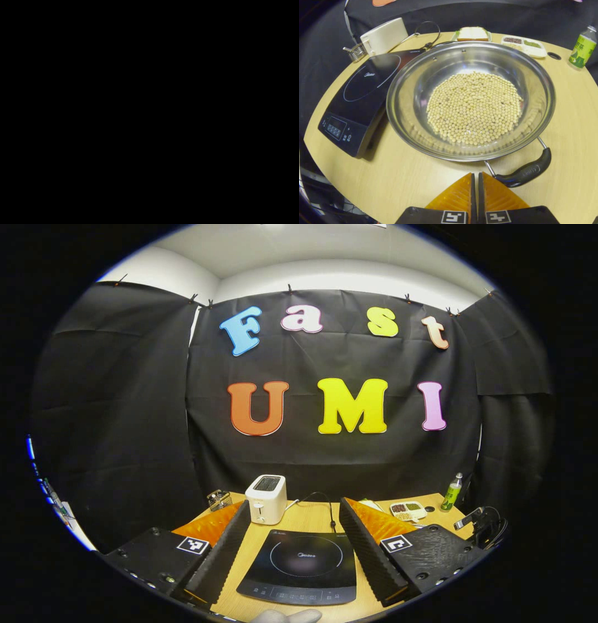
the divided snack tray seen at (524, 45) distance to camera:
37.1 centimetres
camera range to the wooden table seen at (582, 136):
16.7 centimetres
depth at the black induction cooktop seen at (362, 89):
29.2 centimetres
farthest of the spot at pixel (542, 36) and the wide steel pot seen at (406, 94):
The spot at pixel (542, 36)
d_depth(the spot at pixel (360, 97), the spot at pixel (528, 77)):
6.4 centimetres
